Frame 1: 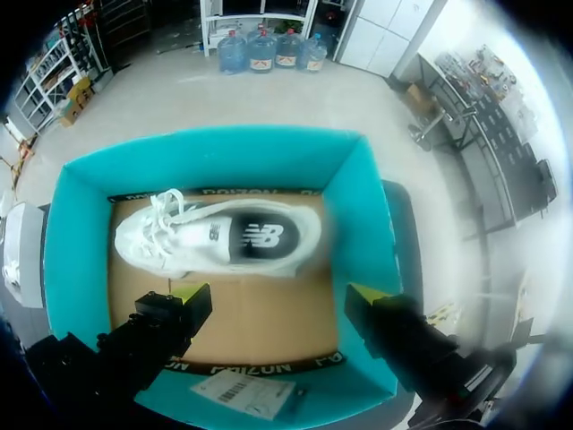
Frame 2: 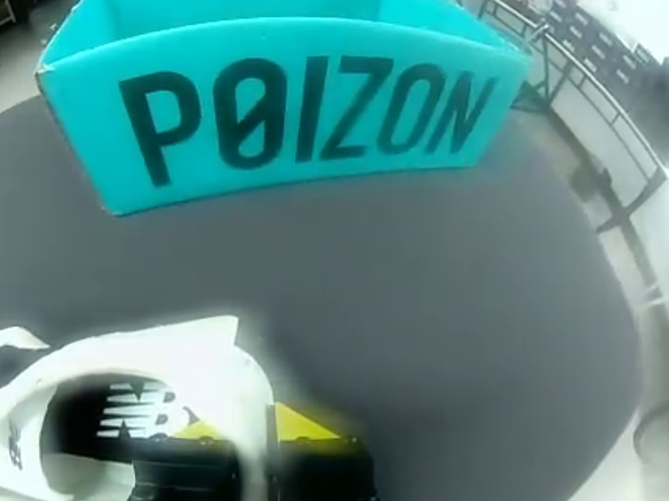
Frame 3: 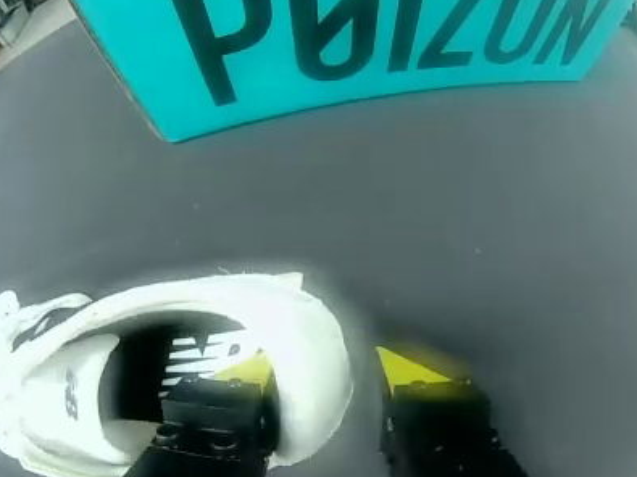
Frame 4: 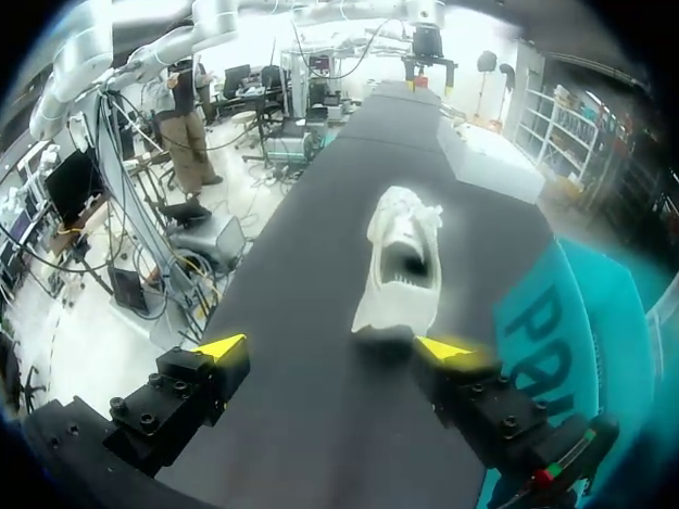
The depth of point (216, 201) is 1.76 m.
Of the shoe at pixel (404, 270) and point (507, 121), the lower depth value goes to the shoe at pixel (404, 270).
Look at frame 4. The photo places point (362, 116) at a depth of 0.94 m.
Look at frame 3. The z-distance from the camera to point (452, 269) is 0.20 m.
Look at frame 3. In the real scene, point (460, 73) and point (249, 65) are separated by 0.16 m, point to point.
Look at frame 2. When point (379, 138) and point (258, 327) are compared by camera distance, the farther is point (379, 138).
